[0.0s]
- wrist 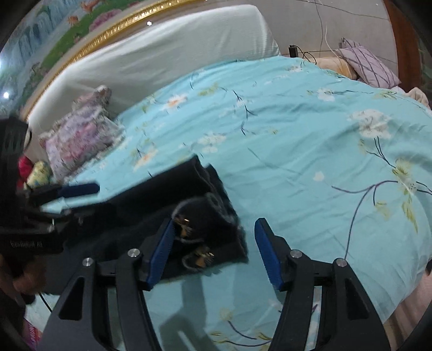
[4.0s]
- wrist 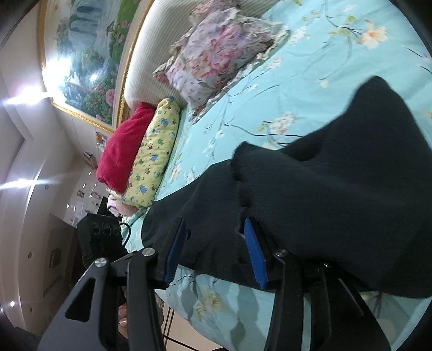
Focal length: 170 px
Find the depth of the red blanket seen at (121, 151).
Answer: Around 63.4 cm.
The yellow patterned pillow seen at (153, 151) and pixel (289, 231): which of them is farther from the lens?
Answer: I think the yellow patterned pillow seen at (153, 151).
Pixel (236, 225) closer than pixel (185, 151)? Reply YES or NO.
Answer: YES
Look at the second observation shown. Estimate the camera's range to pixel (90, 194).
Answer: I'd estimate 241.5 cm.
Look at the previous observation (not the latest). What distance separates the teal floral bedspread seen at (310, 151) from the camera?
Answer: About 15.2 cm from the camera.
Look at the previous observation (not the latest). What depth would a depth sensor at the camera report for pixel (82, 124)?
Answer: It's about 42.8 cm away.
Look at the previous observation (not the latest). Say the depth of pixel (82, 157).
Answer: About 45.2 cm from the camera.
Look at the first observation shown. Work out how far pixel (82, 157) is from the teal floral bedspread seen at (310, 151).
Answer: The distance is about 64.7 cm.
